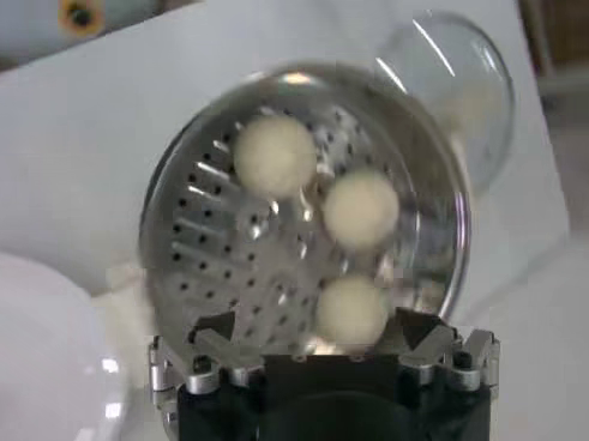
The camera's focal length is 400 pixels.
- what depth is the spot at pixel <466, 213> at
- 38 centimetres
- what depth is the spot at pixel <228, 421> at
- 13 centimetres
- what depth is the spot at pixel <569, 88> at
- 122 centimetres
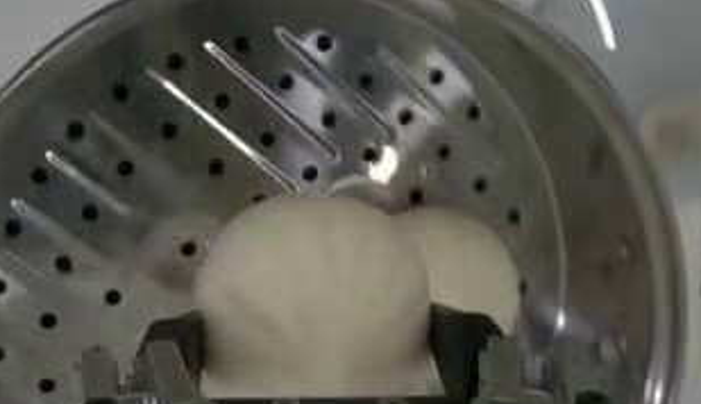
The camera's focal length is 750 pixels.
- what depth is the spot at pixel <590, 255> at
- 34 centimetres
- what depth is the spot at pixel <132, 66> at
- 29 centimetres
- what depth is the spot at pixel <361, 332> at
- 23 centimetres
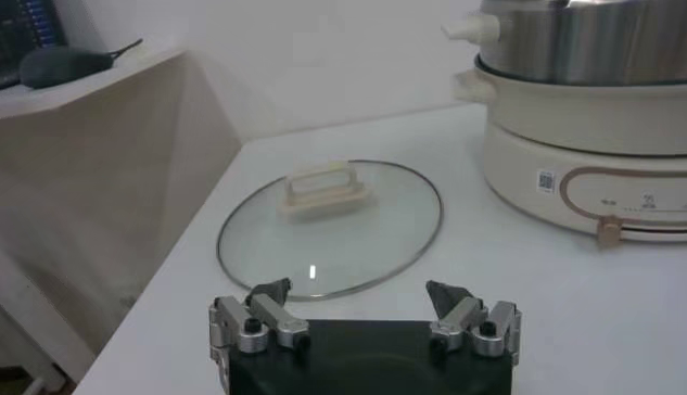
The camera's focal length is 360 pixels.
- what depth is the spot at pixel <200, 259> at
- 42 centimetres
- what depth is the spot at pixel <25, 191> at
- 82 centimetres
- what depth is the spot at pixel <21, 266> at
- 95 centimetres
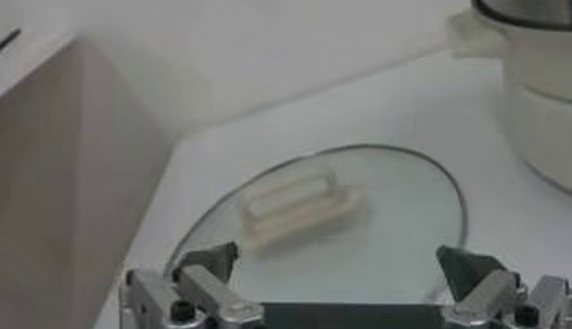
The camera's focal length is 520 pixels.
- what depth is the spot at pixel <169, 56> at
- 72 centimetres
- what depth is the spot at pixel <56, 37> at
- 67 centimetres
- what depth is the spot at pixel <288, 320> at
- 16 centimetres
